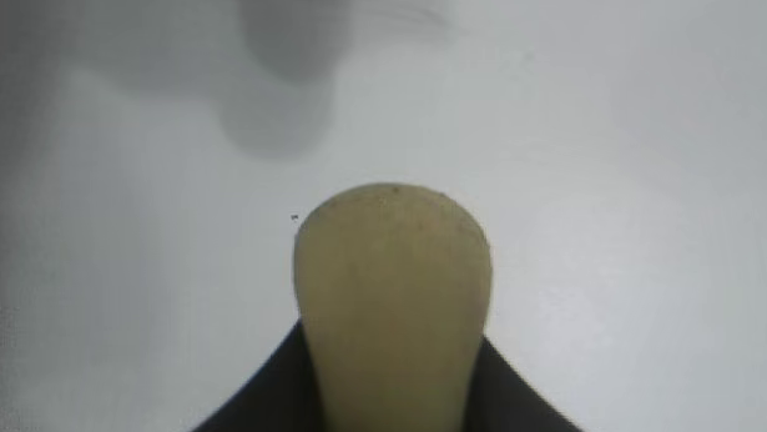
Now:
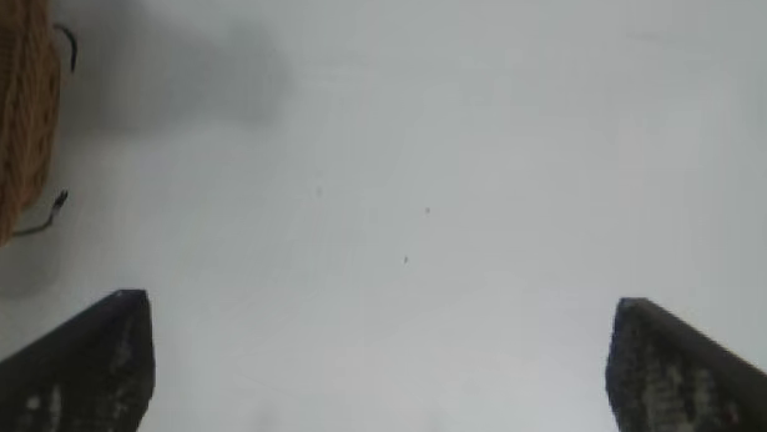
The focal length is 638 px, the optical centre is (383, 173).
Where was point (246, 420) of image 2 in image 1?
out of view
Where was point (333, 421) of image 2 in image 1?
out of view
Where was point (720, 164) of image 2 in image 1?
out of view
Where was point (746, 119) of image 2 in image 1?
out of view
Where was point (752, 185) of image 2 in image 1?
out of view
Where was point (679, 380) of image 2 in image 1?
on the gripper
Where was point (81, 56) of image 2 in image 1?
out of view
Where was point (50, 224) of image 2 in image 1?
out of view
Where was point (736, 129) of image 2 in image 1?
out of view
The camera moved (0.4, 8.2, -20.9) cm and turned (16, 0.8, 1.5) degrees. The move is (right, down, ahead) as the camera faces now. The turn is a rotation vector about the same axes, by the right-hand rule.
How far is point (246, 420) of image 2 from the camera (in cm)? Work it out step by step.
In image 1: out of view, so can't triangulate
Depth by eye ≈ 39.7 cm
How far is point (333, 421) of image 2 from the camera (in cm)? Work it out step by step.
In image 1: out of view, so can't triangulate
Depth by eye ≈ 39.8 cm
